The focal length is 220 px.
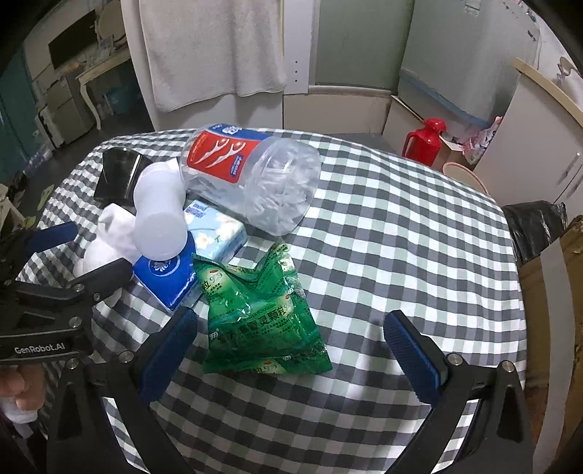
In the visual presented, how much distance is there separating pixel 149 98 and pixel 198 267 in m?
1.004

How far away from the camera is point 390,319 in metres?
0.102

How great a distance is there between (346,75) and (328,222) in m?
1.071

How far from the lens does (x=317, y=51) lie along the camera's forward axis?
71.6 cm

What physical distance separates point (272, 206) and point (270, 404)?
0.372 ft

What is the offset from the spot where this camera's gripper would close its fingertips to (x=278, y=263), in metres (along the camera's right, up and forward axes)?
(-0.008, 0.026, 0.001)

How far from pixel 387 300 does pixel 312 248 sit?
0.061 metres

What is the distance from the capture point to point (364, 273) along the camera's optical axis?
14.1 cm

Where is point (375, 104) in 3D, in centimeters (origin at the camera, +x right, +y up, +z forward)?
(45.2, 74.9, 97.5)

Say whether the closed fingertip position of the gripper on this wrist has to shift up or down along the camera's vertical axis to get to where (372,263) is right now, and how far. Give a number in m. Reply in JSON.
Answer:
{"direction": "up", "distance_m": 0.024}

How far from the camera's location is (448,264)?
0.143 m

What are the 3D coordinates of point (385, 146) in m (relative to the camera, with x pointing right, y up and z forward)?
(0.523, 0.548, 1.087)

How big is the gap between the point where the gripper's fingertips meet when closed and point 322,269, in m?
0.031

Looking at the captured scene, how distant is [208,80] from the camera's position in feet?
2.229

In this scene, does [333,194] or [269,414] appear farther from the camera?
[333,194]

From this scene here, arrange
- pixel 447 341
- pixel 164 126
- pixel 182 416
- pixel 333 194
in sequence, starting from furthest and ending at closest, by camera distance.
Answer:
pixel 164 126 → pixel 333 194 → pixel 447 341 → pixel 182 416

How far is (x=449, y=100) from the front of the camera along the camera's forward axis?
1.856ft

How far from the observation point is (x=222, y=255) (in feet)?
0.436

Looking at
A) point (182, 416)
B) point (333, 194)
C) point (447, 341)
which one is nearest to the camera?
point (182, 416)

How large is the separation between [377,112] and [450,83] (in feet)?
1.740

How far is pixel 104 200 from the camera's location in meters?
0.166

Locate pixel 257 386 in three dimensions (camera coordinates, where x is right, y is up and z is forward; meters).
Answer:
(-0.019, -0.078, 0.106)

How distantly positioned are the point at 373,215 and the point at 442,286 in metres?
0.075

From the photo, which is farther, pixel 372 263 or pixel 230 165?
pixel 372 263

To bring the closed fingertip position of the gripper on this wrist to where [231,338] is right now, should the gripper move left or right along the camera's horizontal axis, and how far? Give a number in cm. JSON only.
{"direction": "left", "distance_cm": 3.0}

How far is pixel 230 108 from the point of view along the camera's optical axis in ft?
2.776
